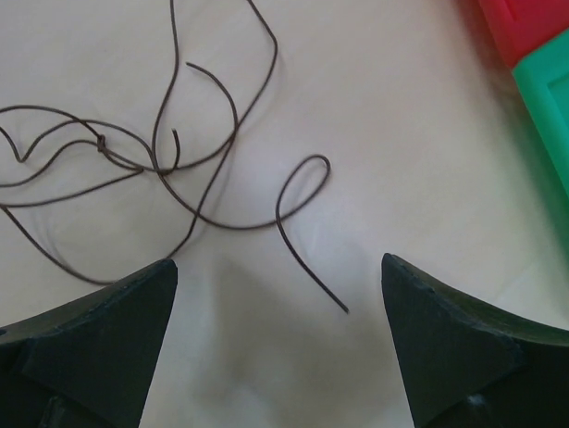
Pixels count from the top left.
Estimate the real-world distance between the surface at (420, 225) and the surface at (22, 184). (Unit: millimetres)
Roughly 218 mm
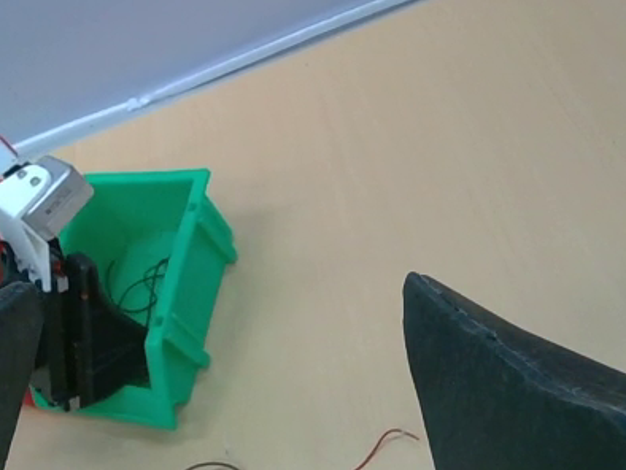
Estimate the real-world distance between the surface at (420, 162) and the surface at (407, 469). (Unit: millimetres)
Roughly 231 mm
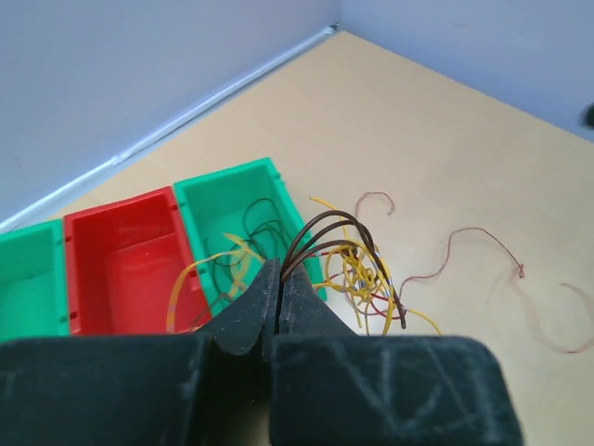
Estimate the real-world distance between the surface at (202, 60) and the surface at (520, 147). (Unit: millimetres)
Roughly 525 mm
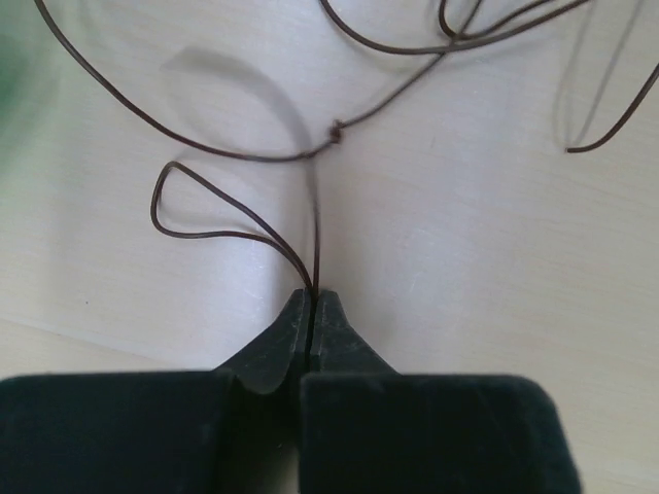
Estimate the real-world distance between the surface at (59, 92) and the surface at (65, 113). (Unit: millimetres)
Roughly 7 mm
